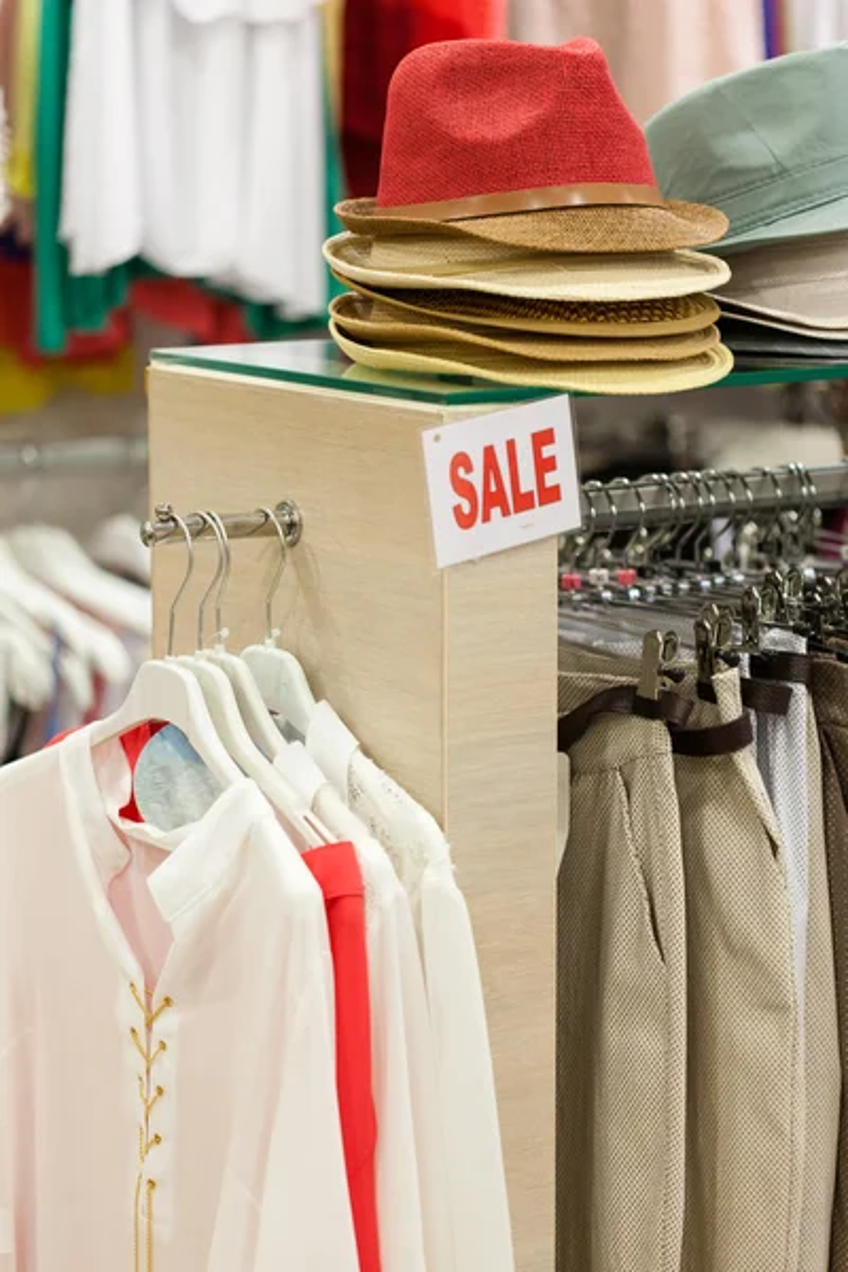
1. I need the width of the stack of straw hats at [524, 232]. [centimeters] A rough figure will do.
~30 centimeters
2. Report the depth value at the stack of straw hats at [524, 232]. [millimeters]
~1997 millimeters
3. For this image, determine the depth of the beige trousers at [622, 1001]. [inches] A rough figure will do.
~84 inches
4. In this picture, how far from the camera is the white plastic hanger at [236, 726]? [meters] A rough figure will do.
~2.00 meters
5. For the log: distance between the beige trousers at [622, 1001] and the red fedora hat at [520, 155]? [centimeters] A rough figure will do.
~65 centimeters
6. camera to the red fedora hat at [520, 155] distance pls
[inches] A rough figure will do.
~79 inches
